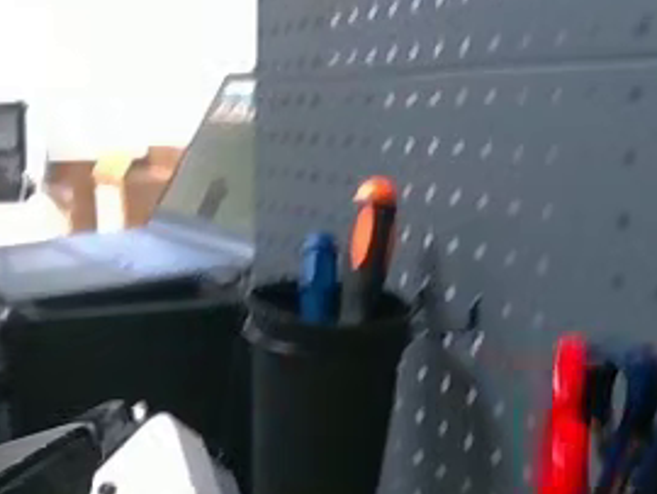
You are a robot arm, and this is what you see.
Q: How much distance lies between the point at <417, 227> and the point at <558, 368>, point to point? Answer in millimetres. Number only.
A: 161
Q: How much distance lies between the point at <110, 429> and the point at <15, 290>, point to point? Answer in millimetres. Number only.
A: 678
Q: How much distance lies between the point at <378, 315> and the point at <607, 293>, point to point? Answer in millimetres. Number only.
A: 132
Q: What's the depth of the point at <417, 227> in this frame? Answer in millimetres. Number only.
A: 499
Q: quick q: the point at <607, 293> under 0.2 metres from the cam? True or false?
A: False
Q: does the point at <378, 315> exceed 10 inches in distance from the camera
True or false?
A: True
